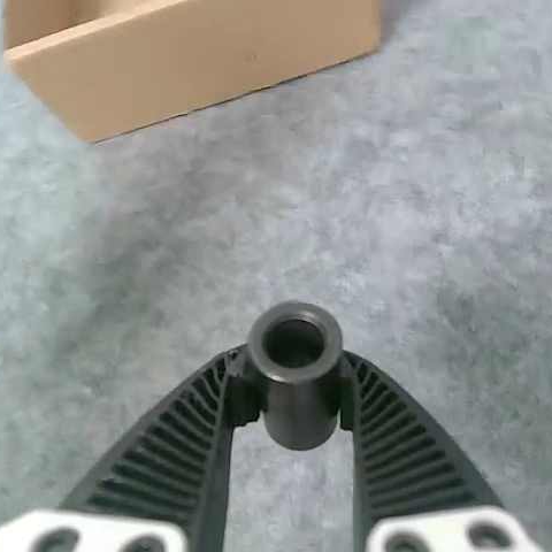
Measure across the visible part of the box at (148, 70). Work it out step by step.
True span ≈ 15.5 cm
Edge pixels: (14, 70), (314, 70)
Apparent span = 314 - 14 = 300 px
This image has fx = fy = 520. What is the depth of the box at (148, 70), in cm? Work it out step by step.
Distance = focal length · true span / apparent span = 520 · 15.5 / 300 = 26.9 cm
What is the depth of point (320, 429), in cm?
12.6
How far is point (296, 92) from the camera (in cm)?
29.8
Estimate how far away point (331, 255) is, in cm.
25.0
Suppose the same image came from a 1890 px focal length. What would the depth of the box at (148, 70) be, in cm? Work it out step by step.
Distance = focal length · true span / apparent span = 1890 · 15.5 / 300 = 97.7 cm
